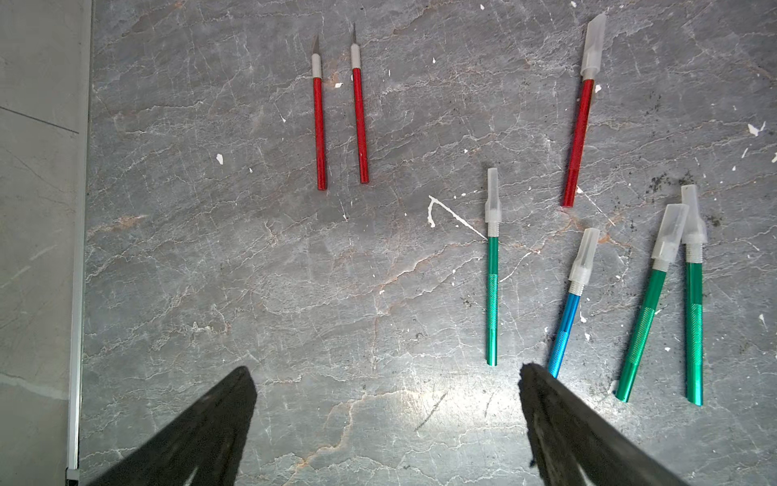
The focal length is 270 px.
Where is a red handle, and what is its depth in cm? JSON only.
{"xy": [578, 140], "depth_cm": 21.0}
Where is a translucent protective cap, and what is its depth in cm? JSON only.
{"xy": [584, 262], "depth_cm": 20.3}
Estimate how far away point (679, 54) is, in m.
0.21
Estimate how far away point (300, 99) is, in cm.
24.9
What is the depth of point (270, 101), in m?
0.25
